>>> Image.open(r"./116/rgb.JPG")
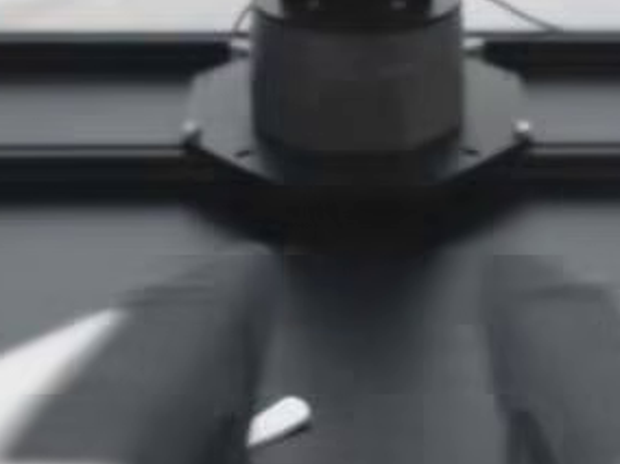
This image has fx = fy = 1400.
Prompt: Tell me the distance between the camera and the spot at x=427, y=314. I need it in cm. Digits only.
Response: 66.6

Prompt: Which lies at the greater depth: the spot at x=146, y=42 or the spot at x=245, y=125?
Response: spot at x=146, y=42

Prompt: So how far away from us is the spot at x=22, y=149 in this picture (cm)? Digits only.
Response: 80.3

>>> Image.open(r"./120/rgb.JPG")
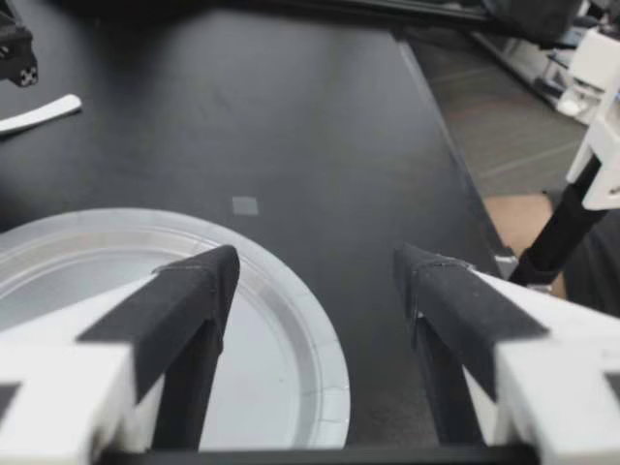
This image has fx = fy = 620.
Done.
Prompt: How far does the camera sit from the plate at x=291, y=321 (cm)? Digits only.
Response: 40.0

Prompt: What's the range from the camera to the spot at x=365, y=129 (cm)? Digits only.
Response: 57.2

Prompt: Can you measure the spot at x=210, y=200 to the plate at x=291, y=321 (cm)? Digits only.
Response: 12.4

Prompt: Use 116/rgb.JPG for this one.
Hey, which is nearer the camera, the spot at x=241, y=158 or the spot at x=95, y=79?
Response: spot at x=241, y=158

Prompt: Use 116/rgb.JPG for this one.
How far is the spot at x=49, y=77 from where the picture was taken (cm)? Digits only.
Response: 92.4

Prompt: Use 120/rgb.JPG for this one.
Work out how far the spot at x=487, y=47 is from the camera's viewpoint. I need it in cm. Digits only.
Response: 210.2

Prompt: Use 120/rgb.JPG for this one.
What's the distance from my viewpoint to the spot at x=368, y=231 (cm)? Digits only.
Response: 48.3

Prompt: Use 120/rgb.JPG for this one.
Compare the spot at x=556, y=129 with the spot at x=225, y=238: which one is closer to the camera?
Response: spot at x=225, y=238

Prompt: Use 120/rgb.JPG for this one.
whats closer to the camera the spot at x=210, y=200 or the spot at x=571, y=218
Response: spot at x=571, y=218

